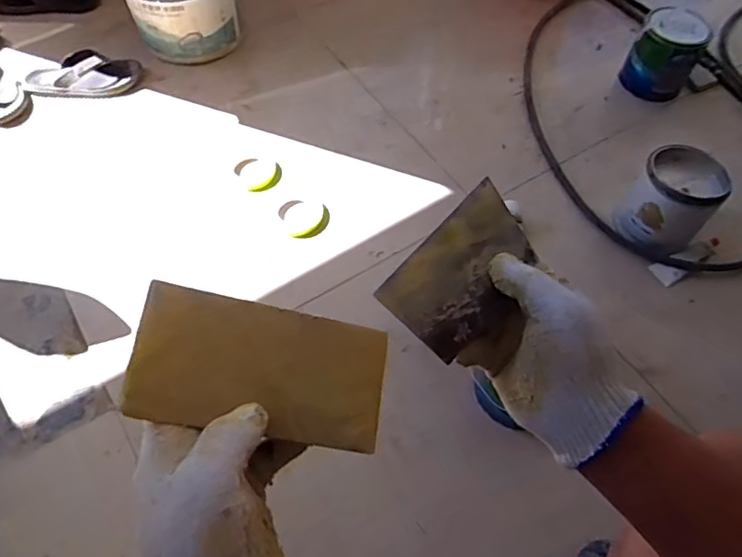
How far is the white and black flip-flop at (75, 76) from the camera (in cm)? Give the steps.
Edges: (26, 75), (142, 79)
Actual span ≈ 28.1 cm
Span in pixels = sqrt((142 - 26)^2 + (79 - 75)^2) = 116 px
Focal length ≈ 560 px
Depth = focal length * actual span / span in pixels = 560 * 28.1 / 116 = 135.7 cm
